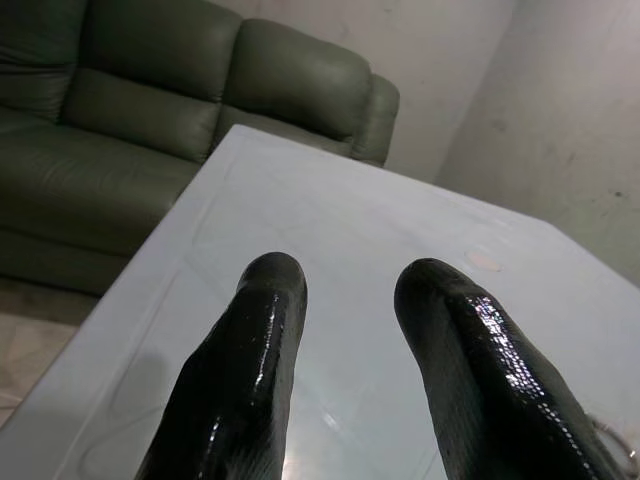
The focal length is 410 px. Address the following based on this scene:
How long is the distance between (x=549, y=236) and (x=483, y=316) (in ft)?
2.818

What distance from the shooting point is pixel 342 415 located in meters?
0.219

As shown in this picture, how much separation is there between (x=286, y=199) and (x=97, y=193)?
644mm

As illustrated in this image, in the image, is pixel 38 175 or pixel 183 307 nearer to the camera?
pixel 183 307

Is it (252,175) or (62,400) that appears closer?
(62,400)

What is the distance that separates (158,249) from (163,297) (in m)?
0.059

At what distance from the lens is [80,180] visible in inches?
36.67

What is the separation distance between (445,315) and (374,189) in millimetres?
650

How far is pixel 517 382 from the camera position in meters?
0.061

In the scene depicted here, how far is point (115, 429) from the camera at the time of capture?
0.168 metres

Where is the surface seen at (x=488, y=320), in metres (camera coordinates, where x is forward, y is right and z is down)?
(0.071, 0.028, 0.014)

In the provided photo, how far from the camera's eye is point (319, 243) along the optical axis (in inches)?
16.37

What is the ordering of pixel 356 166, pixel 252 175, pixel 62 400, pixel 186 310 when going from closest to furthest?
pixel 62 400
pixel 186 310
pixel 252 175
pixel 356 166

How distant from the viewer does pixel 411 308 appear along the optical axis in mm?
95

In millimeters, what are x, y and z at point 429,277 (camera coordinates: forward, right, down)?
(90, 23, 8)

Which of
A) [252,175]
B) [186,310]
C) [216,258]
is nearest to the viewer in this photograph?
[186,310]

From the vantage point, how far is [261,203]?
1.522 ft

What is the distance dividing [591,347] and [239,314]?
1.494ft

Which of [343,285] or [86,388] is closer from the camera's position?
[86,388]

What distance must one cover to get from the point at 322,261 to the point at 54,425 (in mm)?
251

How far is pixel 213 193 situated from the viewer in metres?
0.444

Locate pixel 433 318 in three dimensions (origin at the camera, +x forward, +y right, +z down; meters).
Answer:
(0.083, 0.022, 0.016)

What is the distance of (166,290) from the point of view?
0.264 m
